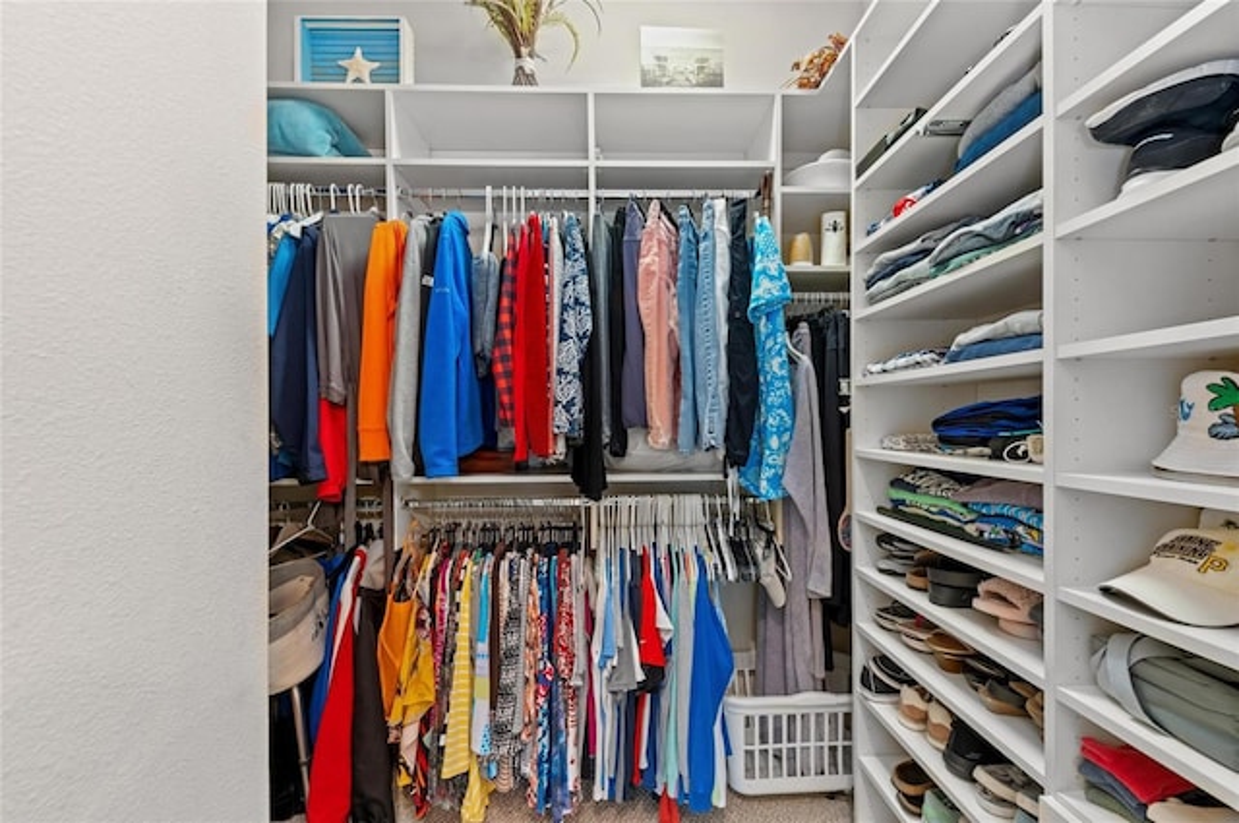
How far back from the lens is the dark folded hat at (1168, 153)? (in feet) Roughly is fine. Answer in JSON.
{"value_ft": 4}
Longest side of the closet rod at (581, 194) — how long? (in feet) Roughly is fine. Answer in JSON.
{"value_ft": 4}
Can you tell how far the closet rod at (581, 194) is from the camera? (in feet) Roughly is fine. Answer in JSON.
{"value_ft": 8}
